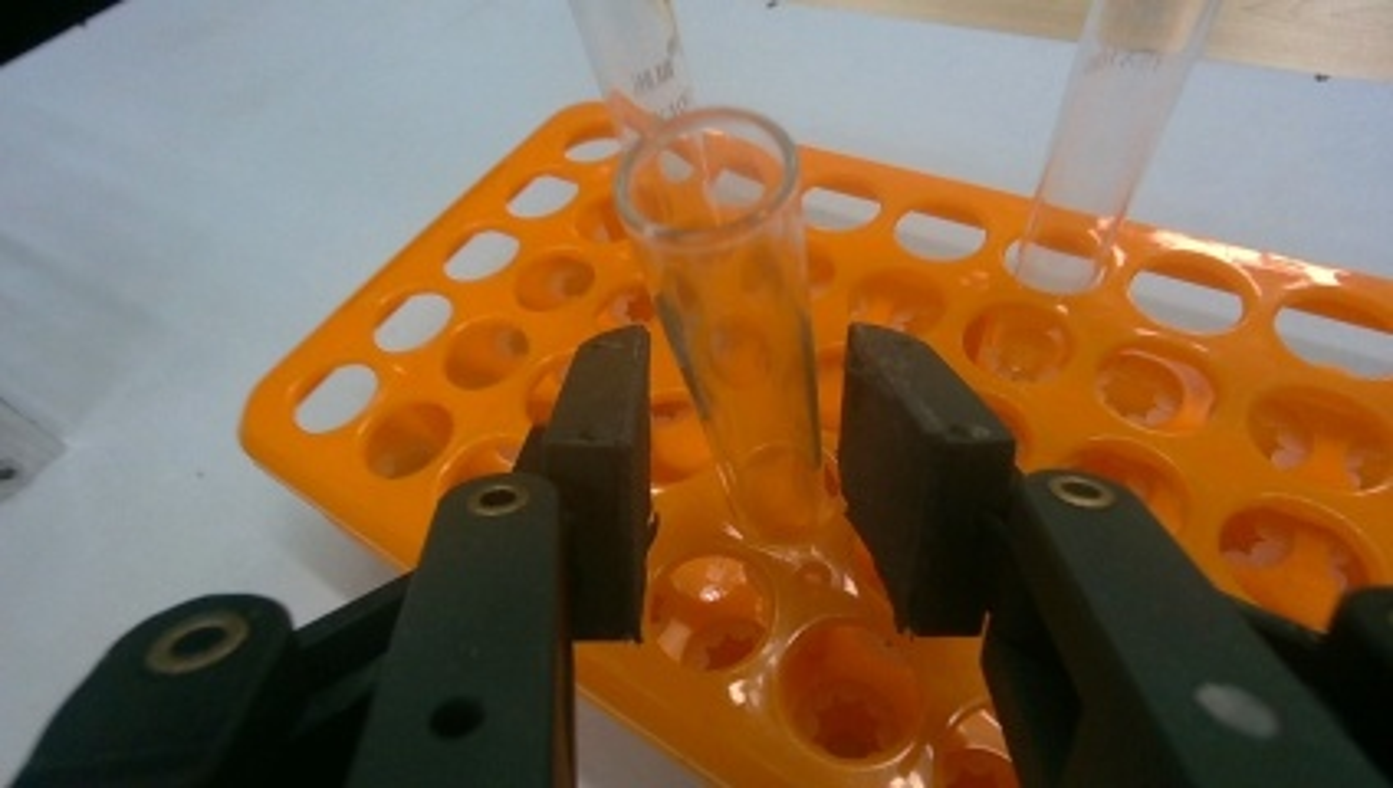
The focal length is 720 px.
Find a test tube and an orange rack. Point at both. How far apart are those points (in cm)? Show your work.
Test tube: pixel (1095, 162), depth: about 11.2 cm
Orange rack: pixel (1158, 385), depth: about 11.8 cm
Gap in the image plane: about 3.8 cm
Depth gap = 11.8 - 11.2 = 0.6 cm
Total distance = sqrt(gap in the image plane^2 + depth gap^2) = sqrt(3.8^2 + 0.6^2) = 3.8 cm
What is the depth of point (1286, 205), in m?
0.200
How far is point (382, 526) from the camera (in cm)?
12.4
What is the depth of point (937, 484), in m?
0.072
